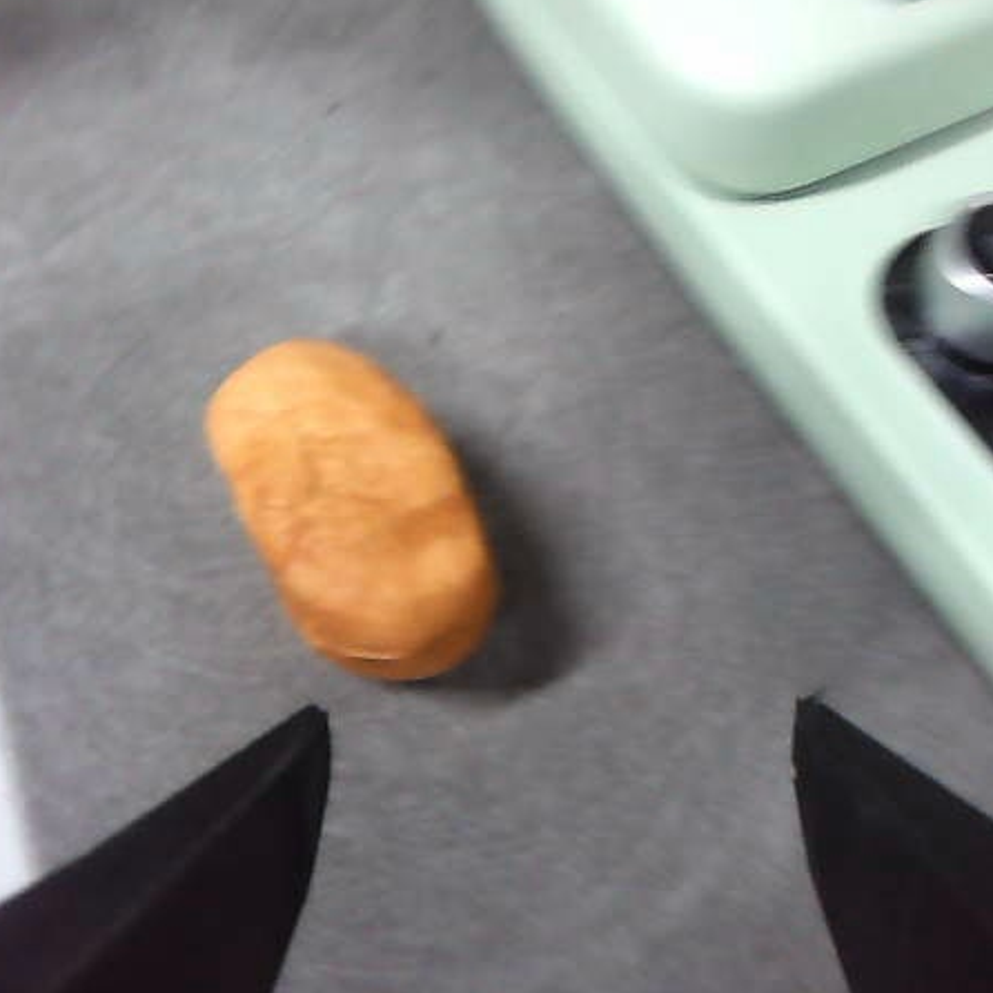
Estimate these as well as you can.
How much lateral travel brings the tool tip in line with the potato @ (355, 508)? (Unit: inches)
left by 1.8
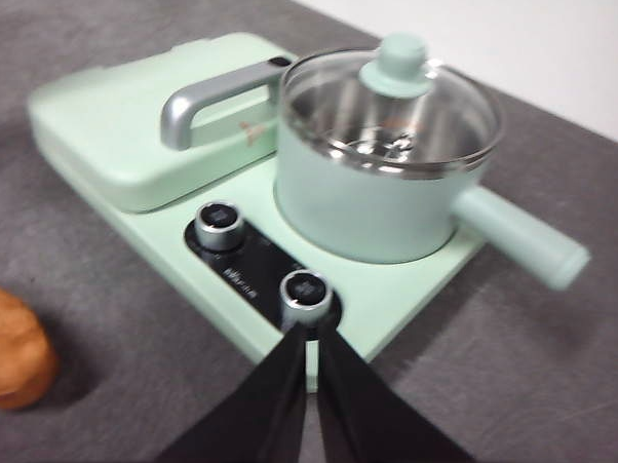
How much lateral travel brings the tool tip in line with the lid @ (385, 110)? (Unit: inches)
right by 2.1
